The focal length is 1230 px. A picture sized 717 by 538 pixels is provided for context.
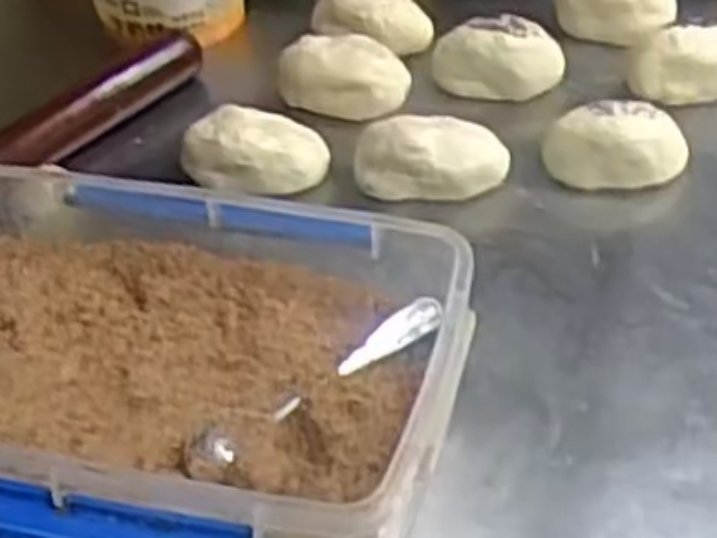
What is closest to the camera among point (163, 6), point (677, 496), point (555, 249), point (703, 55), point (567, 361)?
point (677, 496)

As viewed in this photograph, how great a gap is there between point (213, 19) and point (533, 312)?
16.04 inches

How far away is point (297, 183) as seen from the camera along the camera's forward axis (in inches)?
32.46

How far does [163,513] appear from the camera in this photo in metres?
0.539

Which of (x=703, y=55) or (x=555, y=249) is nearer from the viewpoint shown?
(x=555, y=249)

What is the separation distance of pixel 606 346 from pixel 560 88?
25.9 centimetres

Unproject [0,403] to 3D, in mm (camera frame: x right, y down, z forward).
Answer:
(-183, 69, 624)

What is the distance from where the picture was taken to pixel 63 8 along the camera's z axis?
3.823 ft

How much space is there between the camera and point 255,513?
52.2 centimetres

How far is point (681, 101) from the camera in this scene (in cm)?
87.7

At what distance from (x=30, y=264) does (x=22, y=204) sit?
1.75 inches

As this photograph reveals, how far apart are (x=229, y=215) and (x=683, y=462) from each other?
0.280 m

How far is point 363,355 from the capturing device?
0.645 metres

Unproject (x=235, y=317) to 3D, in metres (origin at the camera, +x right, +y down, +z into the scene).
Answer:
(-0.068, 0.027, 0.676)

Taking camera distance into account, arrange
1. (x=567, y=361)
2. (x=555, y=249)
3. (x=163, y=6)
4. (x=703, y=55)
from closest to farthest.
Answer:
(x=567, y=361), (x=555, y=249), (x=703, y=55), (x=163, y=6)

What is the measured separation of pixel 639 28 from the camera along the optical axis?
93.3 cm

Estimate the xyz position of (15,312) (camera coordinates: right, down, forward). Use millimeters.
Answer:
(-190, 24, 676)

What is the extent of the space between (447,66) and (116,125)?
24.6 cm

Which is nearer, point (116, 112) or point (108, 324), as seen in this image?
point (108, 324)

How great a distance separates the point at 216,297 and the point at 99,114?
27.1cm

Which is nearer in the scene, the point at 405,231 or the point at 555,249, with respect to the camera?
the point at 405,231

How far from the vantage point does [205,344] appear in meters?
0.660

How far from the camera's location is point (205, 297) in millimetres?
685
